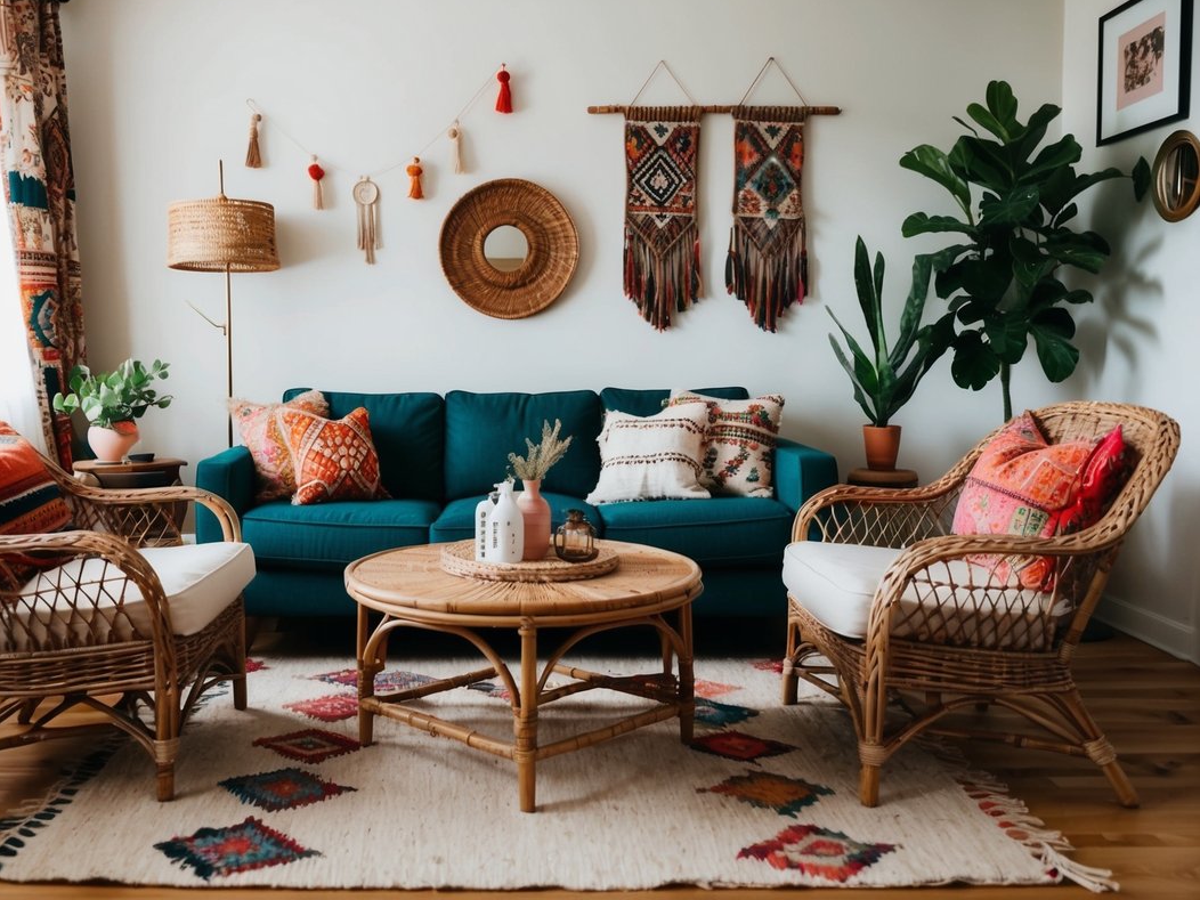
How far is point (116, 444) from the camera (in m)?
3.254
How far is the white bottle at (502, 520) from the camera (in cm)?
223.2
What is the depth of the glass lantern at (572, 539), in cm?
230.7
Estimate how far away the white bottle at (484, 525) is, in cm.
226.4
